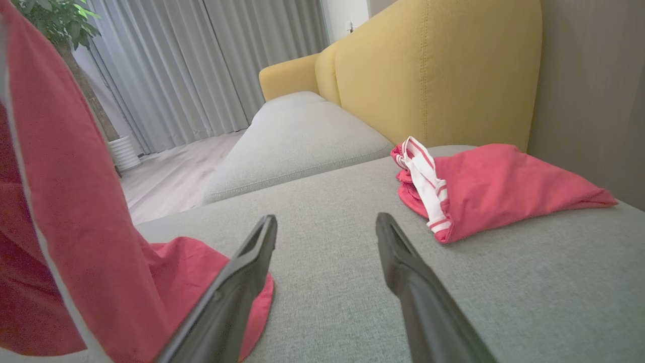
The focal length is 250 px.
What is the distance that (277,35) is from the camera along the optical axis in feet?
11.412

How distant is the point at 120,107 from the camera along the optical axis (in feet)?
11.280

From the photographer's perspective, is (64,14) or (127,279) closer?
(127,279)

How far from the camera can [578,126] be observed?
1.688 feet

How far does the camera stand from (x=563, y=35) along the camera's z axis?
0.501 meters

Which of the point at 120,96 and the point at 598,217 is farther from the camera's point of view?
the point at 120,96

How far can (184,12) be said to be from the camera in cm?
321.3

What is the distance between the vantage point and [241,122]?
381.4cm

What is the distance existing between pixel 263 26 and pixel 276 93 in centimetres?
120.8

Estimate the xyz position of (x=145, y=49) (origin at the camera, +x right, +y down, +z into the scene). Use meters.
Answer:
(-2.291, -1.702, 3.259)

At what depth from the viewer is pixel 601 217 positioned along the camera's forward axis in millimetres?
231

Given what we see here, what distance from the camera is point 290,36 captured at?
350.7cm

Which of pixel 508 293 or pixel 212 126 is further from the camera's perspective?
pixel 212 126

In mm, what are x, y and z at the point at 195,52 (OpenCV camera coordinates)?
(-1685, -1712, 3390)

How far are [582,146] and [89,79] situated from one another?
435.9cm

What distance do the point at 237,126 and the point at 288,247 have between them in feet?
12.692

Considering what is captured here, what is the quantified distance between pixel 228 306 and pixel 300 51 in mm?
3983

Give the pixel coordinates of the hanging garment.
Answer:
[75, 211]
